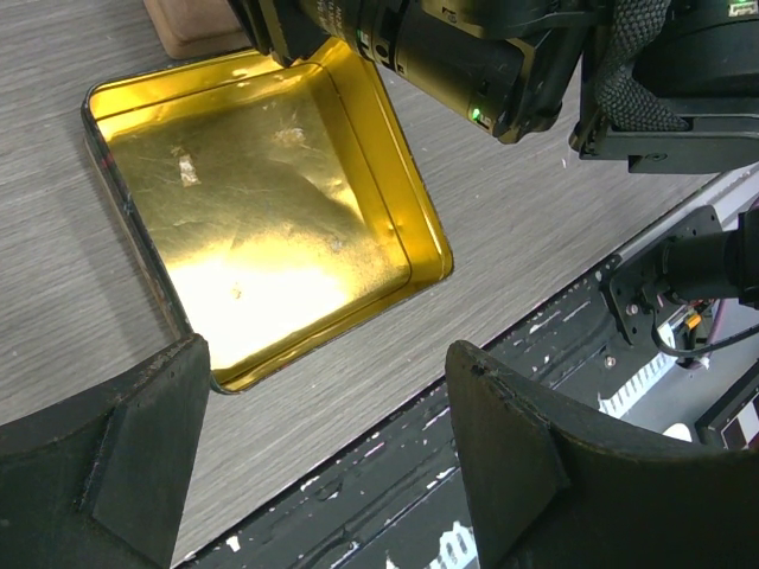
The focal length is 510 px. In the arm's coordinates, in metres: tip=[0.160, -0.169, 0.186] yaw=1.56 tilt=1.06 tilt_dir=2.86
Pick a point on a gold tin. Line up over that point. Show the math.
Gold tin: pixel (252, 157)
Where the gripper would land: (201, 351)
Error right in the image: about 0.027 m
Error up in the image: about 0.123 m
Image right, in the arm's axes = (cos(yaw), sin(yaw)) = (cos(1.56), sin(1.56)) = (0.011, 1.000)
Image up, in the arm's axes = (-sin(yaw), cos(yaw)) = (-1.000, 0.011)
Move = error right * image right + error up * image up = 0.027 * (0.011, 1.000) + 0.123 * (-1.000, 0.011) = (-0.123, 0.028) m
Target = tip + move = (0.160, -0.169) + (-0.123, 0.028) = (0.037, -0.141) m
Length of the move = sqrt((-0.123)^2 + 0.028^2) = 0.126 m
Already lined up (within 0.02 m)? 0.126 >= 0.02, so no
